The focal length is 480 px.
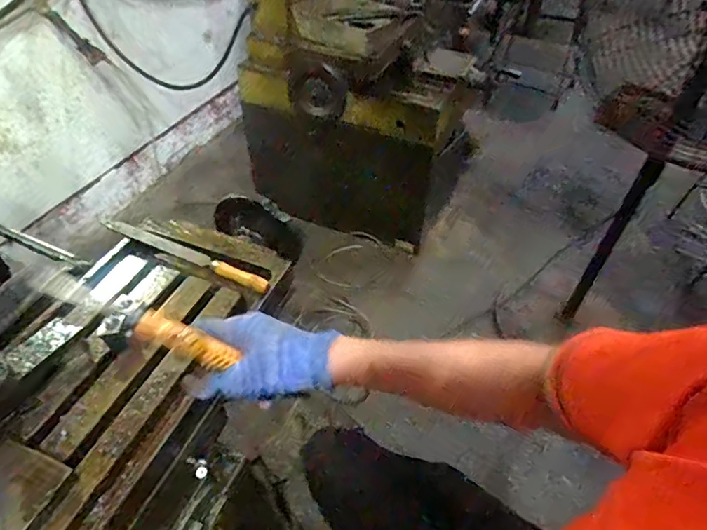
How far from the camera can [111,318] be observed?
1.785ft

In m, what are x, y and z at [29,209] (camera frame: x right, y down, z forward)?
(-1.176, -0.200, 1.760)

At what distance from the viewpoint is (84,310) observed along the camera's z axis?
561 millimetres

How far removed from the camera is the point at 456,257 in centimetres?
194.4

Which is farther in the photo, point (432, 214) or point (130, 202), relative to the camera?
point (130, 202)

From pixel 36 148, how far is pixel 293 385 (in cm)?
170.5

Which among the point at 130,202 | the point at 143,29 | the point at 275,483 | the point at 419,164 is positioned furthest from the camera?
the point at 130,202

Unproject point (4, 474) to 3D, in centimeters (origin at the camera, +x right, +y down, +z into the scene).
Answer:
(-31.5, 19.0, 43.7)

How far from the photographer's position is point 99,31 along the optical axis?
64.49 inches

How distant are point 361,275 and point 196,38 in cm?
136.0

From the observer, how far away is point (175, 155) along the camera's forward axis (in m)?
2.201

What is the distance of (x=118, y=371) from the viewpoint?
0.532 m

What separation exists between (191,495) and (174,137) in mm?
1891

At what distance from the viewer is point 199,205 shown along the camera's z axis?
7.850ft

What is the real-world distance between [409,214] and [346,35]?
764 millimetres

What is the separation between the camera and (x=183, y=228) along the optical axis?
0.698 meters

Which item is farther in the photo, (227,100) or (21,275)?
(227,100)

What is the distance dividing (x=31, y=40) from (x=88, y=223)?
0.705 m

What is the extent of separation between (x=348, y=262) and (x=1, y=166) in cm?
120.2

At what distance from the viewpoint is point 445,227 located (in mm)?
1890

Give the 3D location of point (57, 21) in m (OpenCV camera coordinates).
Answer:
(-0.941, -0.774, 1.539)

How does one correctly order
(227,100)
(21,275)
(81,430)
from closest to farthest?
(81,430), (21,275), (227,100)

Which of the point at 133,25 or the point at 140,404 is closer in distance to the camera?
the point at 140,404
